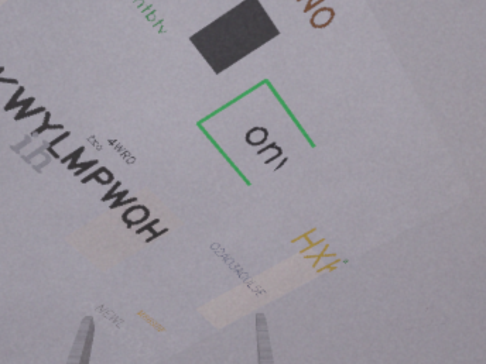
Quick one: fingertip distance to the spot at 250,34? roughly 85 mm
